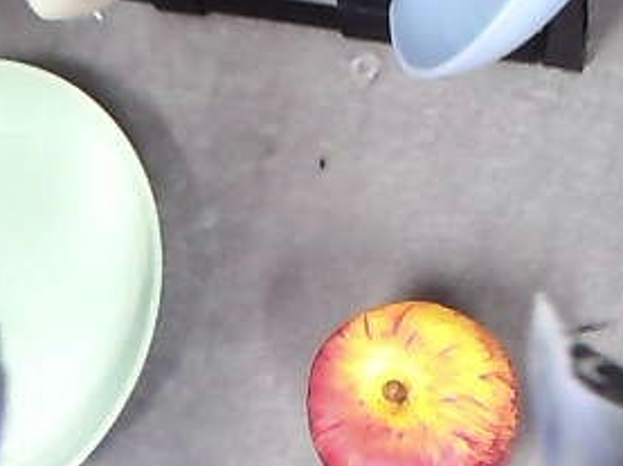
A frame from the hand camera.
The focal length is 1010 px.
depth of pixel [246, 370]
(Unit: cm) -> 42
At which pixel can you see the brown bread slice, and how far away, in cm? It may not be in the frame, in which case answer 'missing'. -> missing
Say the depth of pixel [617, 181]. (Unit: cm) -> 39
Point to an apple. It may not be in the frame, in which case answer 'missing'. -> [417, 406]
